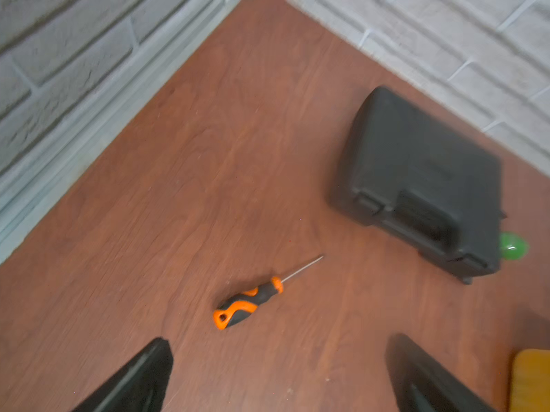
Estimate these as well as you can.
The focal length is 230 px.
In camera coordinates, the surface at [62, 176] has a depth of 28.8 centimetres.
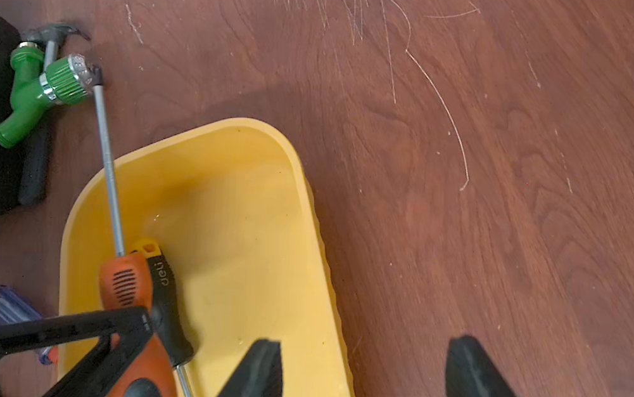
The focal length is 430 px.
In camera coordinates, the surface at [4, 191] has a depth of 39.2 centimetres.
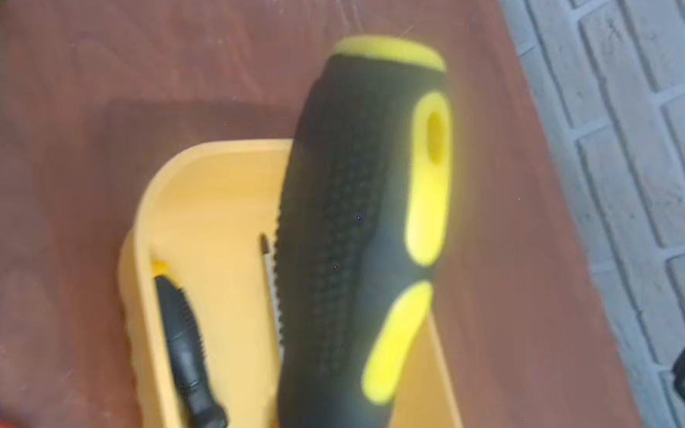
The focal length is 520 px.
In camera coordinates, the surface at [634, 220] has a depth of 59.3 centimetres.
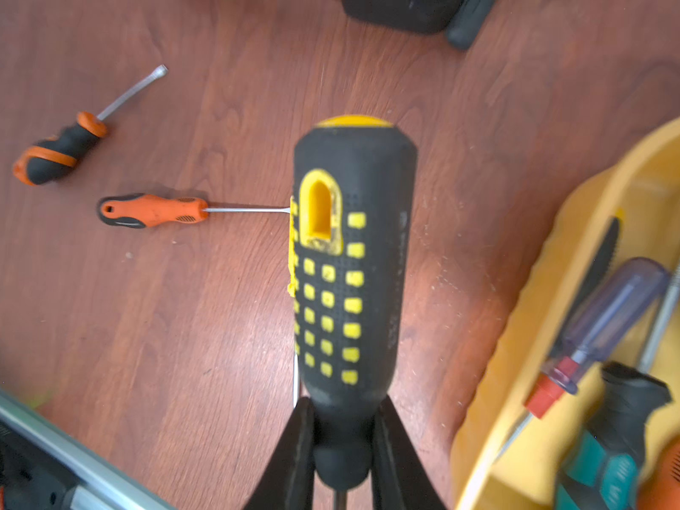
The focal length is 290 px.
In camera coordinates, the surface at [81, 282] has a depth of 25.5 centimetres.
